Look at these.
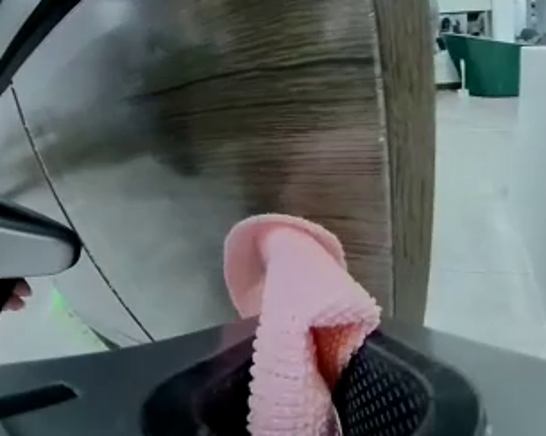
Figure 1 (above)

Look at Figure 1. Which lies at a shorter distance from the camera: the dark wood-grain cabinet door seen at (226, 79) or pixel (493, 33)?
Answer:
the dark wood-grain cabinet door seen at (226, 79)
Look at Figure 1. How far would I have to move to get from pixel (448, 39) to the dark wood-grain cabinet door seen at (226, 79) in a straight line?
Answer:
306.4 cm
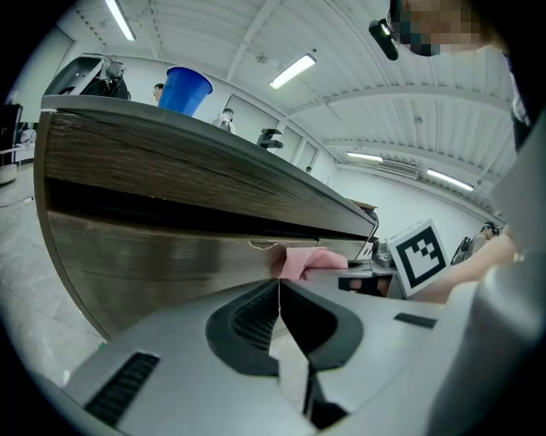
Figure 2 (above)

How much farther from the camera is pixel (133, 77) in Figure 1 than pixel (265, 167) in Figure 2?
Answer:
2.0 cm
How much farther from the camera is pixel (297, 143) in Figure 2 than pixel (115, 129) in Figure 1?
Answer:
379.9 cm
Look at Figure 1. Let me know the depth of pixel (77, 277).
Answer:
42.7 cm
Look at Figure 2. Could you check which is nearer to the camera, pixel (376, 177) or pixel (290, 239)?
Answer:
pixel (290, 239)
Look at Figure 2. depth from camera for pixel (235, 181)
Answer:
10.9 cm
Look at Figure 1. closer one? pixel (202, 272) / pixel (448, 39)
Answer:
pixel (202, 272)
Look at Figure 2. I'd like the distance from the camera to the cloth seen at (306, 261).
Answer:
18.7 cm
